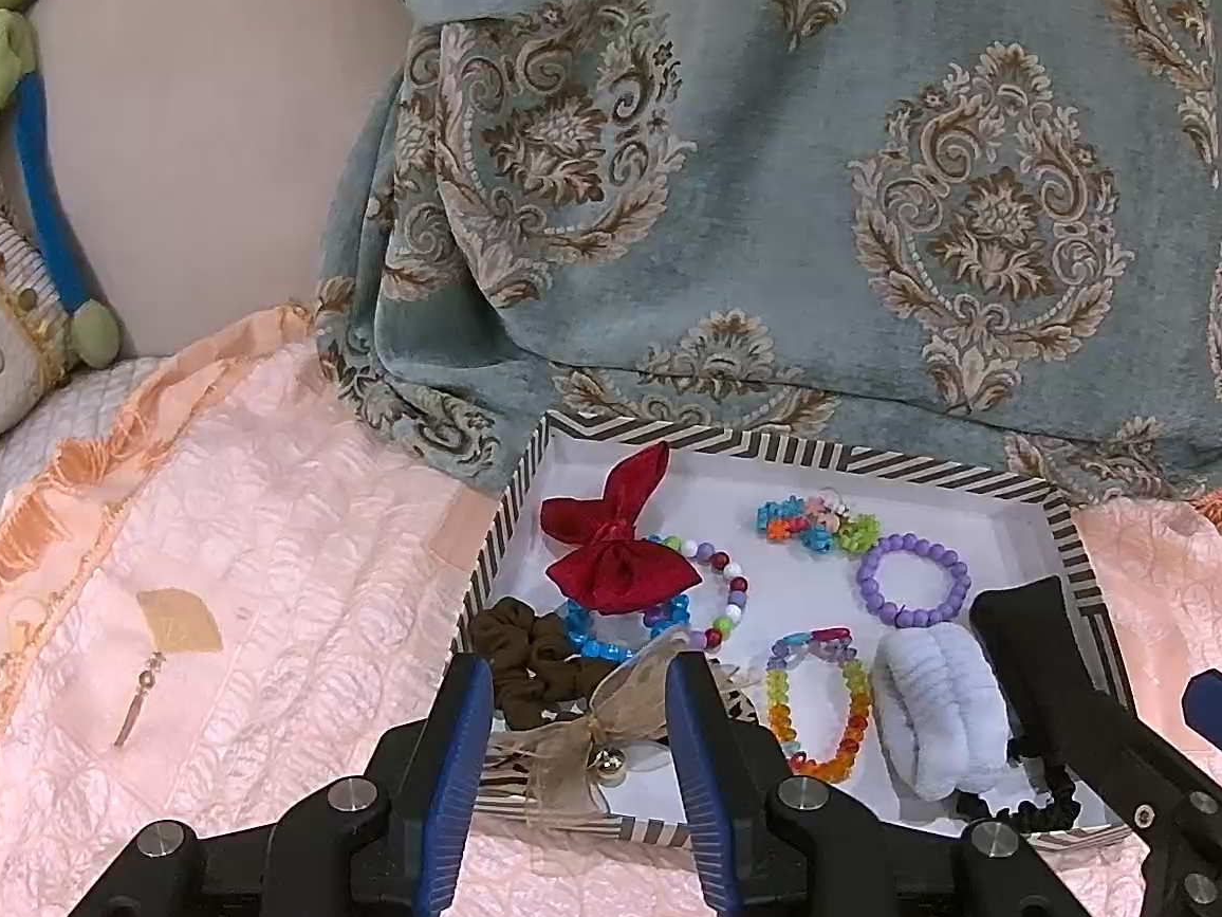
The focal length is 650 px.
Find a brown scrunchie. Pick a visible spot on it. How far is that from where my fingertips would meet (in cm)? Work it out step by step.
Where the fingertips would meet: pixel (580, 673), depth ≈ 13.1 cm
Brown scrunchie: pixel (536, 670), depth ≈ 27.1 cm
Ahead = object depth - fingertip depth = 27.1 - 13.1 = 14.0 cm
Right of the fingertips ≈ -1.9 cm
Down from the fingertips ≈ 3.6 cm
Distance = √(ahead² + right² + down²) = √(14.0² + (-1.9)² + 3.6²) = 14.6 cm
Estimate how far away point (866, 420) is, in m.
0.395
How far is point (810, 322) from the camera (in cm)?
38.5
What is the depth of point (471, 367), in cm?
44.1
